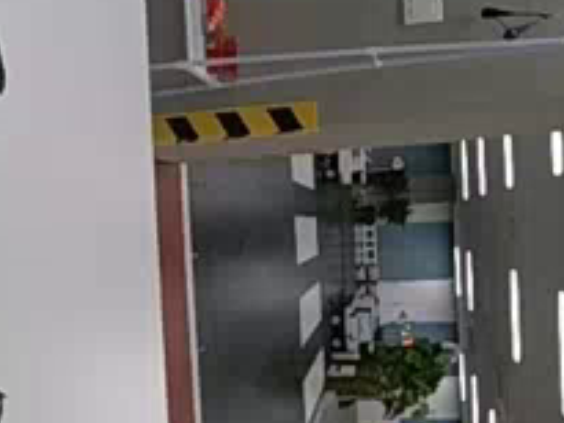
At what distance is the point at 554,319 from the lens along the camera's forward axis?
649.5 cm

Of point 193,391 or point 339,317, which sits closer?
point 193,391

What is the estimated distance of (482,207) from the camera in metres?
7.997

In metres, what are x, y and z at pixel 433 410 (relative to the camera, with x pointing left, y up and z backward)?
(-2.045, -2.720, -8.117)

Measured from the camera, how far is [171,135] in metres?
2.194

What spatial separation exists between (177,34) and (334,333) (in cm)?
714.5

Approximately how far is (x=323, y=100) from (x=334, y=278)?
22.781ft

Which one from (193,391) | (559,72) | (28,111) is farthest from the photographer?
(193,391)

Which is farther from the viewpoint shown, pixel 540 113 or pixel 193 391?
pixel 193 391

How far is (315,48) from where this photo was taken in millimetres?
2093

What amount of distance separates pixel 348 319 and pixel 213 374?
5.525m

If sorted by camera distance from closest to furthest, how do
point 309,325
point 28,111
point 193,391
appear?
1. point 28,111
2. point 193,391
3. point 309,325

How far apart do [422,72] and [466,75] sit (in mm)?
139

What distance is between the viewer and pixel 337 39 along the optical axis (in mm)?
2080

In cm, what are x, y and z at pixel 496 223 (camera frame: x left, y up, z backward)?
(-276.7, -17.2, -793.5)

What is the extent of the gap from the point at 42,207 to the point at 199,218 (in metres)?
2.931

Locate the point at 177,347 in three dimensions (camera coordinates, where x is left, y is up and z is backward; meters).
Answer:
(0.511, -0.664, -2.846)

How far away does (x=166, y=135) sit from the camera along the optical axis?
2.197m

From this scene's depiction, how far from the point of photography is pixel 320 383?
8224mm

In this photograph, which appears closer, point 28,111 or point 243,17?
point 28,111

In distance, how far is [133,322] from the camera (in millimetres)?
514

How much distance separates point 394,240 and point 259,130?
678.6 centimetres

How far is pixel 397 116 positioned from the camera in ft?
6.758
